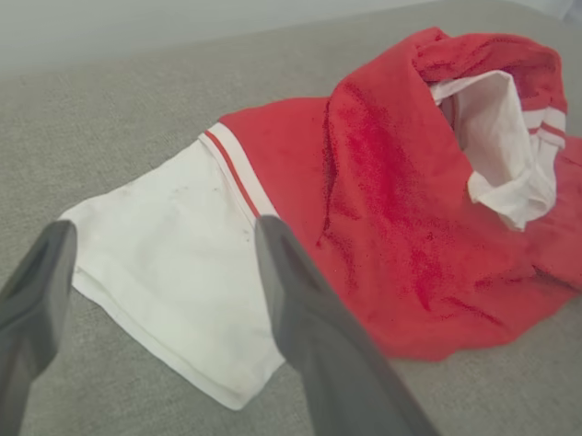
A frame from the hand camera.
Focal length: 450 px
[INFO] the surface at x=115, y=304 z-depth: 209 millimetres
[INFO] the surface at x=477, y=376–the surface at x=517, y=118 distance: 131 millimetres
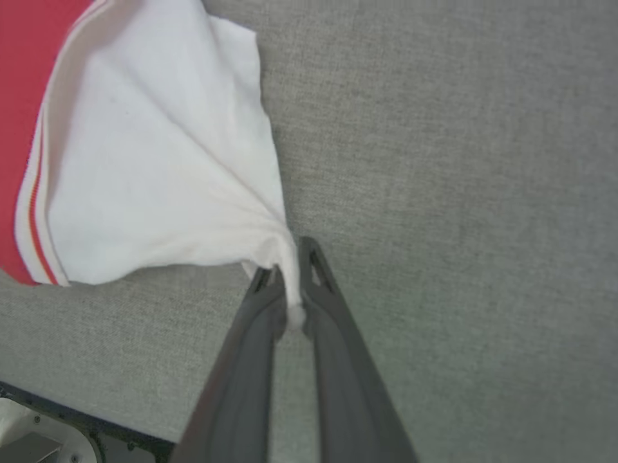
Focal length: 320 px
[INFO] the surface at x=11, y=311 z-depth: 141 millimetres
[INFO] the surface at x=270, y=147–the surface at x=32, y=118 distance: 108 millimetres
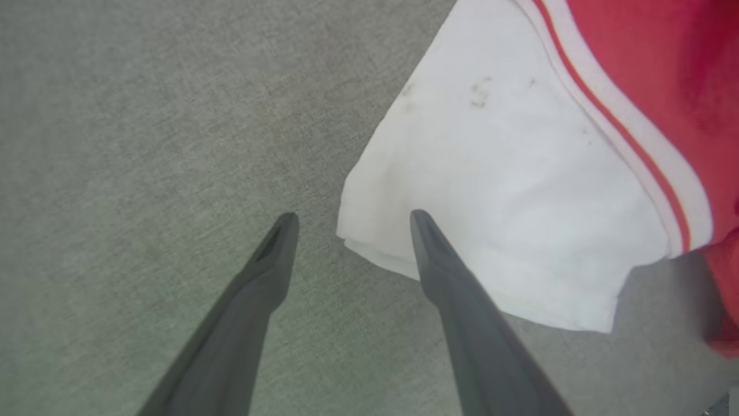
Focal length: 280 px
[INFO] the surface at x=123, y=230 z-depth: 113 millimetres
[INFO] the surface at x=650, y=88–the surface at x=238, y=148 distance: 185 millimetres
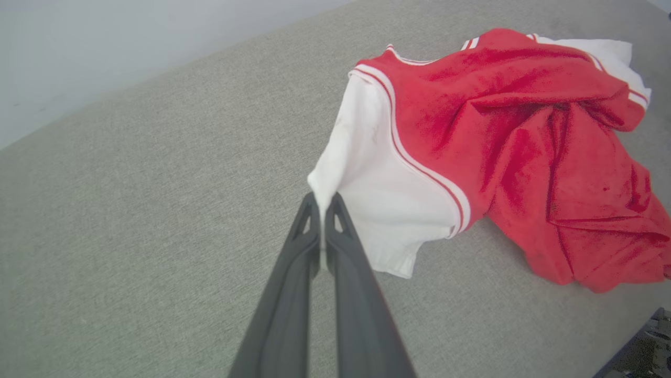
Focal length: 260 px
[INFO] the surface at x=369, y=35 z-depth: 336 millimetres
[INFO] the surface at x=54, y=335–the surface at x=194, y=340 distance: 127 millimetres
